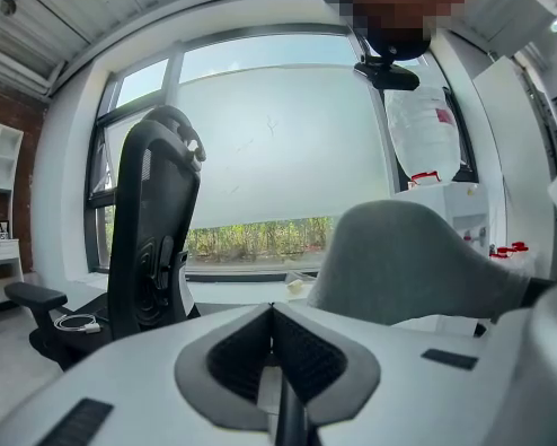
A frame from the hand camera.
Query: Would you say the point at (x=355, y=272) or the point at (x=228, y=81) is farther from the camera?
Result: the point at (x=228, y=81)
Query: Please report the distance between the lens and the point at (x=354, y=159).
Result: 41.8 in
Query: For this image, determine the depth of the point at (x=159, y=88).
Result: 40.0 in
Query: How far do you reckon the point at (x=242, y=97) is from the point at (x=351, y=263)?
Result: 52.0 in
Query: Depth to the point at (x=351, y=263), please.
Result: 12.0 in
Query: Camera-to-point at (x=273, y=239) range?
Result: 44.5 in
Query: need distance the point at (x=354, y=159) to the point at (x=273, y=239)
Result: 30.5 in
